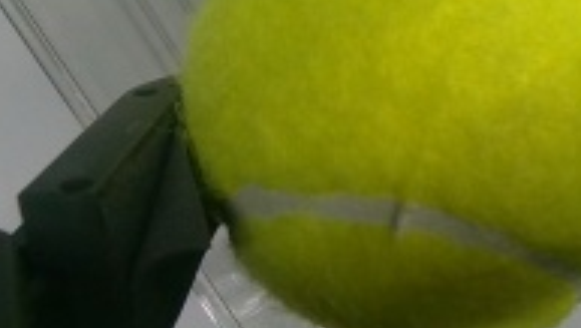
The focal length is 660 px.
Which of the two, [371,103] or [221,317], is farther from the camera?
[221,317]

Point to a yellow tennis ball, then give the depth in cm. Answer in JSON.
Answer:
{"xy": [441, 94], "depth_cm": 5.8}

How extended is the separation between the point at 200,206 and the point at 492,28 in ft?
0.153

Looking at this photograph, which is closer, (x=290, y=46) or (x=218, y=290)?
(x=290, y=46)

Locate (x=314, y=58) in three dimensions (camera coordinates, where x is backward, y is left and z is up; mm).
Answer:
(-63, -2, 10)

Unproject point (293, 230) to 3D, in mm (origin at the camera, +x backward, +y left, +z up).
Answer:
(-68, -1, -7)

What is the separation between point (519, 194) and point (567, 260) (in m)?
0.012

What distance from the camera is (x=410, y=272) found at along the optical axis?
0.211ft

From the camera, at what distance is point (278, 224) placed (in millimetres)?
69

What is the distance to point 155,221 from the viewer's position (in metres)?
0.087

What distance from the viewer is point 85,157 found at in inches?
3.23

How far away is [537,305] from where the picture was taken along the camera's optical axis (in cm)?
6.8

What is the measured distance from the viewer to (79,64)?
20.2 centimetres

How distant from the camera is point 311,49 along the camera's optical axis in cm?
6.3

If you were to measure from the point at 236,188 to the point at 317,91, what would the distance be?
16 mm

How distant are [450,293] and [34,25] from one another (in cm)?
17.0

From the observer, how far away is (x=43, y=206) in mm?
75

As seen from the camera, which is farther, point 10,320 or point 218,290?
point 218,290
